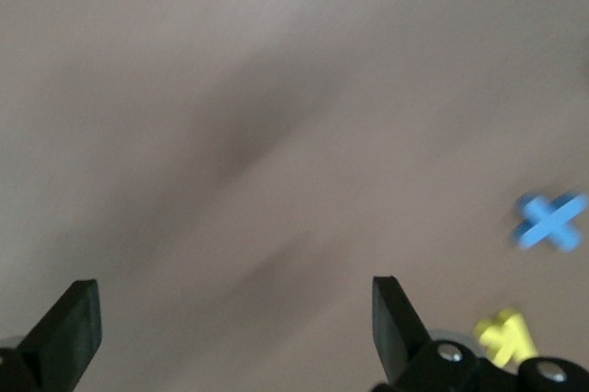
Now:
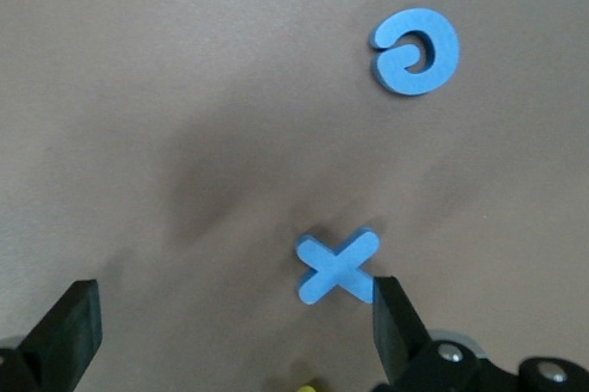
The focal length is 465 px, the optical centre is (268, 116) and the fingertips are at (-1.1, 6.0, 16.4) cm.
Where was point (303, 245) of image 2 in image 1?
[522, 205]
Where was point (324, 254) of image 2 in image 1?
[540, 213]
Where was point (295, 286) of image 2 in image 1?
[511, 235]
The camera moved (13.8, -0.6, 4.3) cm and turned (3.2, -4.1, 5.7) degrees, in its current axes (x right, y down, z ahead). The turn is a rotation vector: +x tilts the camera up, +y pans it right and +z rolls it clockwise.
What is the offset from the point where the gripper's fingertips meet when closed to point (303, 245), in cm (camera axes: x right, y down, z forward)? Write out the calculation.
In image 1: (522, 205)
Lens distortion: small
Without the rotation = (522, 205) rotated by (-3.2, 4.1, -5.7) degrees = (580, 208)
Parallax in x = 580 - 303 = 277 px
Pixels from centre = 580 - 268 = 312 px
Depth = (focal length * move right - pixels from centre * move ahead) / parallax = (465 * 13.8 - 312 * 4.3) / 277 = (6417 - 1341.6) / 277 = 5075.4 / 277 = 18.3 cm
Right of the camera = (x - centre x) * depth / focal length = (303 - 268) * 18.3 / 465 = 1.4 cm
Down from the camera = (y - centre y) * depth / focal length = (245 - 116) * 18.3 / 465 = 5.1 cm
From the fingertips = (right, down, depth) - fingertips = (1.4, 5.1, 18.3) - (-1.1, 6.0, 16.4) = (2.5, -0.9, 1.9) cm
Between the fingers? no
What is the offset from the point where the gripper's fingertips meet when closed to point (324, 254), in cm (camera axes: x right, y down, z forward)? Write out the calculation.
In image 1: (540, 213)
Lens distortion: small
Without the rotation = (540, 213) rotated by (-3.2, 4.1, -5.7) degrees = (601, 215)
Parallax in x = 601 - 324 = 277 px
Pixels from centre = 601 - 268 = 333 px
Depth = (focal length * move right - pixels from centre * move ahead) / parallax = (465 * 13.8 - 333 * 4.3) / 277 = (6417 - 1431.9) / 277 = 4985.1 / 277 = 18.0 cm
Right of the camera = (x - centre x) * depth / focal length = (324 - 268) * 18.0 / 465 = 2.2 cm
Down from the camera = (y - centre y) * depth / focal length = (254 - 116) * 18.0 / 465 = 5.3 cm
From the fingertips = (right, down, depth) - fingertips = (2.2, 5.3, 18.0) - (-1.1, 6.0, 16.4) = (3.3, -0.7, 1.6) cm
Between the fingers? no
